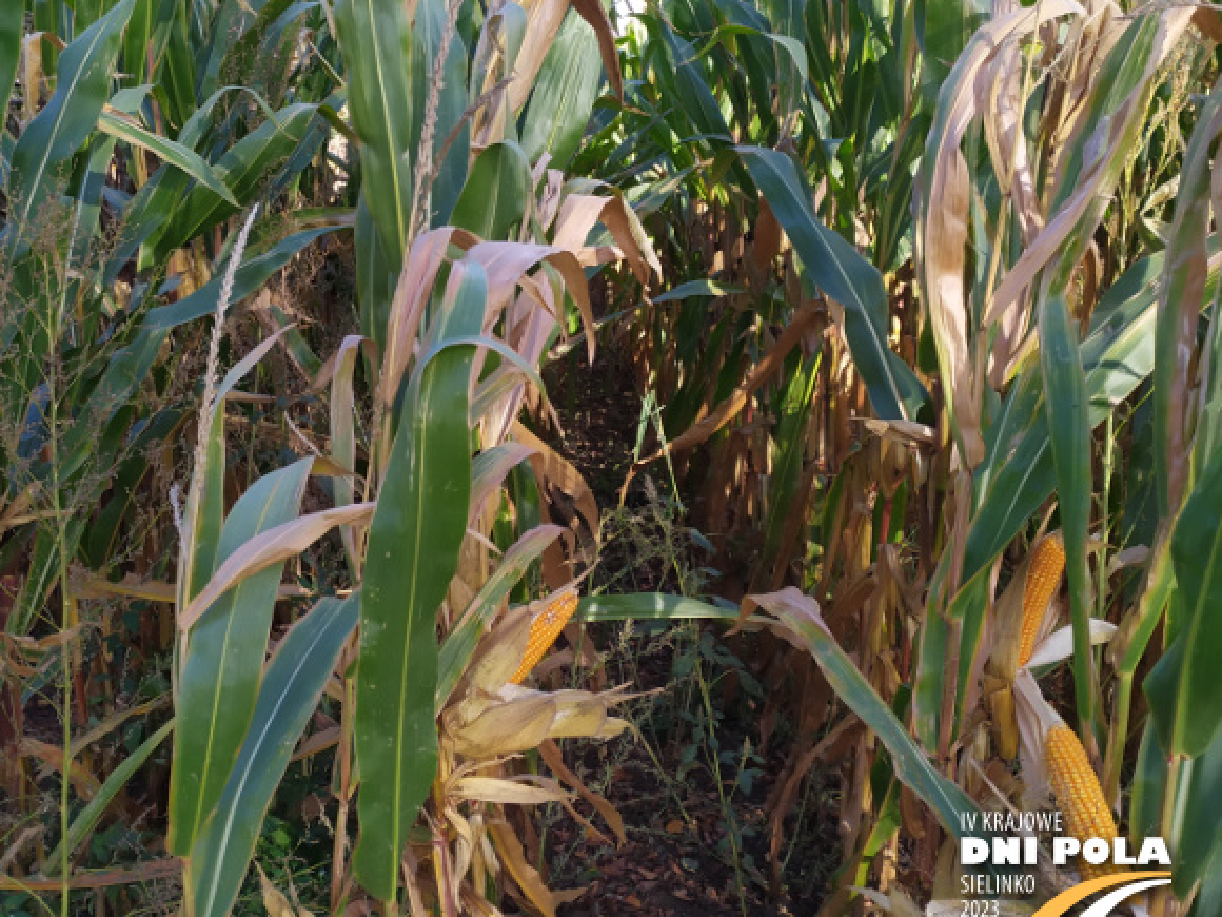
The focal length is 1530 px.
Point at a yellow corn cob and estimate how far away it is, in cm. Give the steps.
Pixel: (1079, 795)
Edge pixels: (1056, 726), (1105, 873)
Size in the image = sqrt((1105 - 1056)^2 + (873 - 726)^2) = 155 px
True size: about 15.1 cm
Depth = focal length * true size / size in the image = 1530 * 15.1 / 155 = 149.1 cm
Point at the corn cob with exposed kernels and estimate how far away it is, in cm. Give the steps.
Pixel: (1039, 591)
Edge pixels: (1018, 667), (1054, 536)
Size in the image = sqrt((1054 - 1018)^2 + (667 - 536)^2) = 136 px
True size: about 14.5 cm
Depth = focal length * true size / size in the image = 1530 * 14.5 / 136 = 163.1 cm
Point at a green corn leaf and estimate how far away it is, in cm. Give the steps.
Pixel: (411, 591)
Edge pixels: (373, 894), (462, 262)
Size in the image = sqrt((462 - 373)^2 + (894 - 262)^2) = 638 px
True size: about 55.7 cm
Depth = focal length * true size / size in the image = 1530 * 55.7 / 638 = 133.6 cm
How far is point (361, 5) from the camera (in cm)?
167.3
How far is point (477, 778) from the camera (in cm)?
166.6
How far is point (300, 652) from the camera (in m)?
1.460
